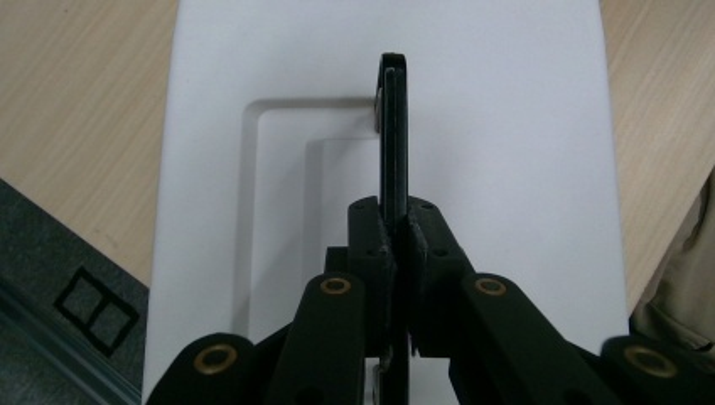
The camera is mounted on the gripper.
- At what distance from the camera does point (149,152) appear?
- It's about 25.2 cm away.
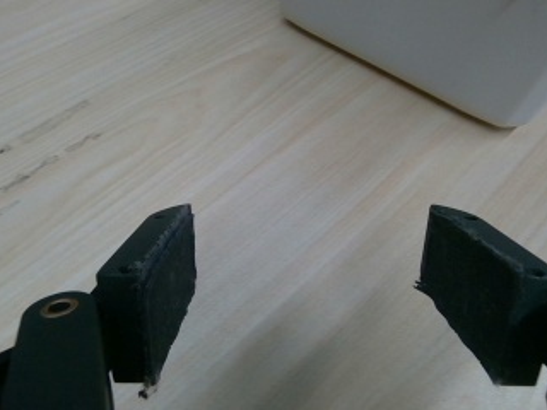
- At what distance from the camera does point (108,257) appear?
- It's about 15.6 cm away.
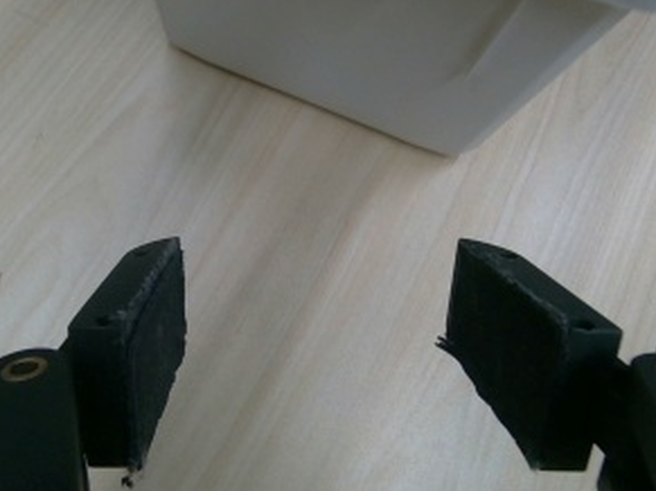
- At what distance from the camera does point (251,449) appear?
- It's about 19.5 cm away.
